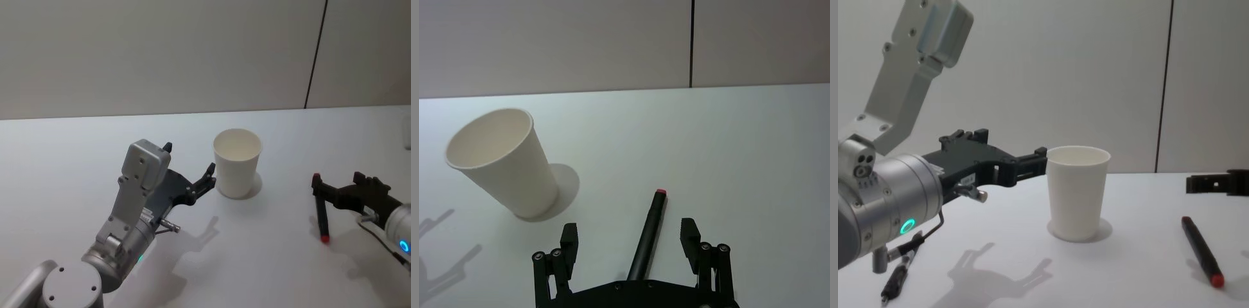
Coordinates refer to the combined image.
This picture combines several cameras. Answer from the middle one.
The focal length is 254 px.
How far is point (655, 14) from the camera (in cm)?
36.2
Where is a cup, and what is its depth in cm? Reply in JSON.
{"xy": [505, 160], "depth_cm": 23.4}
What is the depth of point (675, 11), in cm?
35.5
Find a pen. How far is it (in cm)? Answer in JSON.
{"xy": [648, 234], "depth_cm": 26.6}
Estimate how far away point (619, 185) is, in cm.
33.6
